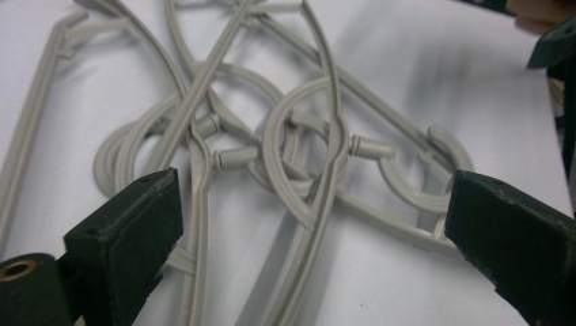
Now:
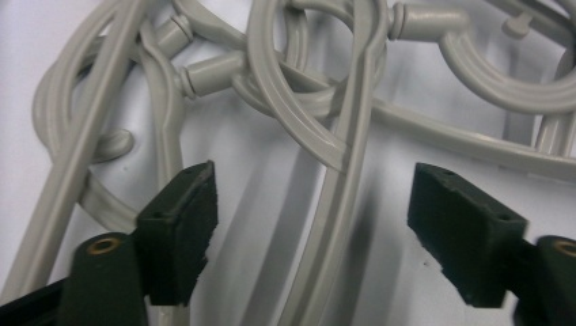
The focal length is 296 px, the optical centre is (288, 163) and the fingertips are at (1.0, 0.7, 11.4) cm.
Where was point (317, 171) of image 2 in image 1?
[296, 232]
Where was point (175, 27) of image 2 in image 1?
[209, 121]
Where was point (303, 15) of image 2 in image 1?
[296, 128]
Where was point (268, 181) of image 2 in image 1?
[260, 236]
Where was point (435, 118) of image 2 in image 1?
[375, 208]
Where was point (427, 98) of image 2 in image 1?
[371, 194]
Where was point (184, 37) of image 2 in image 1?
[214, 128]
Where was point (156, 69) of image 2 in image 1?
[197, 149]
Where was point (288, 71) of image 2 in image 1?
[283, 163]
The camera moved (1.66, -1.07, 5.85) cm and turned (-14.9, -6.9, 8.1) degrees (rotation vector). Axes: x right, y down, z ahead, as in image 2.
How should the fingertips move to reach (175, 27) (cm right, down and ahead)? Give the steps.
In image 1: (209, 121)
Lens distortion: small
Without the rotation = (209, 121) rotated by (14.9, 6.9, -8.1) degrees = (231, 50)
Parallax in x = 231 - 175 = 56 px
Pixels from centre = 231 - 288 = -57 px
Depth = (focal length × move right - pixels from centre × move ahead) / parallax = (296 × 1.66 - (-57) × 5.85) / 56 = (491.36 - (-333.45)) / 56 = 824.81 / 56 = 14.7 cm
Right of the camera = (x - centre x) × depth / focal length = (175 - 288) × 14.7 / 296 = -5.6 cm
Down from the camera = (y - centre y) × depth / focal length = (27 - 163) × 14.7 / 296 = -6.8 cm
Offset = (right, down, depth) - fingertips = (-5.6, -6.8, 14.7) - (1.0, 0.7, 11.4) = (-6.6, -7.5, 3.3) cm
Between the fingers? no
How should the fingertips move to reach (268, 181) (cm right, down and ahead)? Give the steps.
In image 1: (260, 236)
Lens distortion: small
Without the rotation = (260, 236) rotated by (14.9, 6.9, -8.1) degrees = (301, 158)
Parallax in x = 301 - 268 = 33 px
Pixels from centre = 301 - 288 = 13 px
Depth = (focal length × move right - pixels from centre × move ahead) / parallax = (296 × 1.66 - 13 × 5.85) / 33 = (491.36 - 76.05) / 33 = 415.31 / 33 = 12.6 cm
Right of the camera = (x - centre x) × depth / focal length = (268 - 288) × 12.6 / 296 = -0.9 cm
Down from the camera = (y - centre y) × depth / focal length = (181 - 163) × 12.6 / 296 = 0.8 cm
Offset = (right, down, depth) - fingertips = (-0.9, 0.8, 12.6) - (1.0, 0.7, 11.4) = (-1.9, 0.1, 1.2) cm
Between the fingers? maybe
